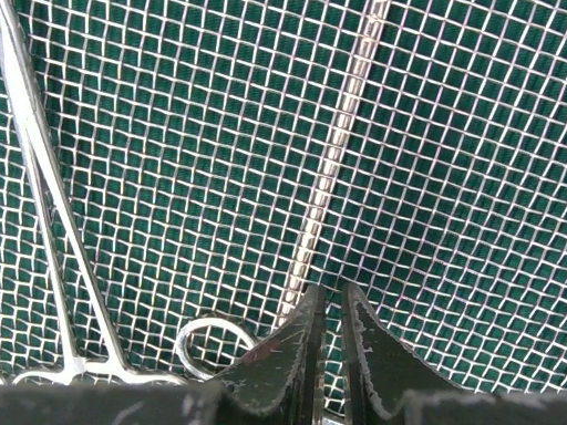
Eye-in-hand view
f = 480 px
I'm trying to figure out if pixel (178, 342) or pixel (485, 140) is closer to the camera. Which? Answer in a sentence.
Of pixel (178, 342) and pixel (485, 140), the shallower in depth is pixel (485, 140).
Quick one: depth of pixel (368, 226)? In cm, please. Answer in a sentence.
Pixel (368, 226) is at a depth of 14.3 centimeters.
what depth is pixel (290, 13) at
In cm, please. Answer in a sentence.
The distance between the lens and pixel (290, 13) is 12.8 centimeters.
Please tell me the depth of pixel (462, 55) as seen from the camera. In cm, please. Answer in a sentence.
From the look of it, pixel (462, 55) is 12.4 centimeters from the camera.
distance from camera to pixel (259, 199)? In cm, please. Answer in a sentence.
The depth of pixel (259, 199) is 14.7 centimeters.
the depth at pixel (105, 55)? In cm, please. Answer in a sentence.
Pixel (105, 55) has a depth from the camera of 14.3 centimeters.
